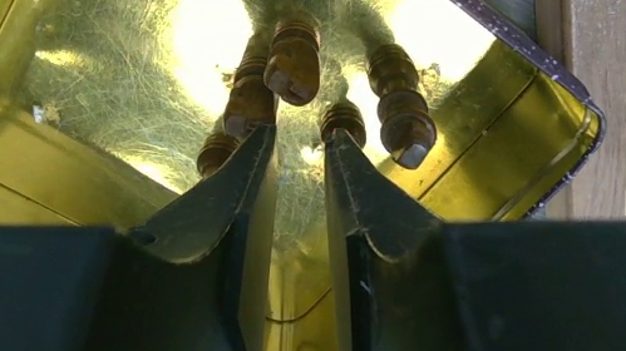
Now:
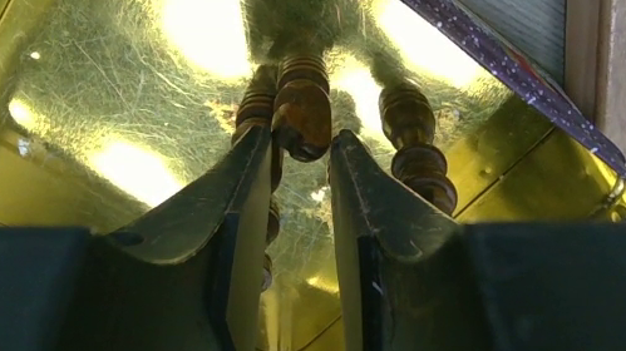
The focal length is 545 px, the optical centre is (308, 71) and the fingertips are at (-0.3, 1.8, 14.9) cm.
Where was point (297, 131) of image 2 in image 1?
[287, 77]
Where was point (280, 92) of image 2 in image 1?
[273, 48]
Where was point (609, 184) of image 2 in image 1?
[580, 120]
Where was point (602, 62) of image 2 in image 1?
[565, 10]
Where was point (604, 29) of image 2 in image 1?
out of view
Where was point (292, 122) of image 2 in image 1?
[283, 69]
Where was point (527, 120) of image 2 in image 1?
[505, 75]
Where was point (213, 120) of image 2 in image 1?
[213, 83]
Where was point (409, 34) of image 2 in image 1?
out of view
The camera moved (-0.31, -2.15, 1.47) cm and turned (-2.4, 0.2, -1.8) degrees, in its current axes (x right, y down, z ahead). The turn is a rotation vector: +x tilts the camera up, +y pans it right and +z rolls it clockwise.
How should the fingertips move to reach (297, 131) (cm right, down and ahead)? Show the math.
Same point in image 1: (287, 77)
Lens distortion: small
Without the rotation = (287, 77) rotated by (2.4, -0.2, 1.8) degrees = (285, 53)
Disparity in y = 53 - 131 = -78 px
Pixels from centre = 53 - 71 = -18 px
Depth = (focal length × move down - pixels from centre × move ahead) / disparity = (545 × (-2.15) - (-18) × 1.47) / (-78) = (-1171.75 - (-26.46)) / (-78) = -1145.29 / (-78) = 14.7 cm
Right of the camera = (x - centre x) × depth / focal length = (297 - 308) × 14.7 / 545 = -0.3 cm
Down from the camera = (y - centre y) × depth / focal length = (131 - 71) × 14.7 / 545 = 1.6 cm
Offset = (right, down, depth) - fingertips = (-0.3, 1.6, 14.7) - (-0.3, 1.8, 14.9) = (0.0, -0.2, -0.2) cm
Between the fingers? yes
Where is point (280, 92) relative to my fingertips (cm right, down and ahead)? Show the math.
Same point in image 1: (273, 48)
Lens distortion: small
Without the rotation = (273, 48) rotated by (2.4, -0.2, 1.8) degrees = (272, 24)
Disparity in y = 24 - 92 = -68 px
Pixels from centre = 24 - 71 = -47 px
Depth = (focal length × move down - pixels from centre × move ahead) / disparity = (545 × (-2.15) - (-47) × 1.47) / (-68) = (-1171.75 - (-69.09)) / (-68) = -1102.66 / (-68) = 16.2 cm
Right of the camera = (x - centre x) × depth / focal length = (280 - 308) × 16.2 / 545 = -0.8 cm
Down from the camera = (y - centre y) × depth / focal length = (92 - 71) × 16.2 / 545 = 0.6 cm
Offset = (right, down, depth) - fingertips = (-0.8, 0.6, 16.2) - (-0.3, 1.8, 14.9) = (-0.5, -1.2, 1.3) cm
Between the fingers? no
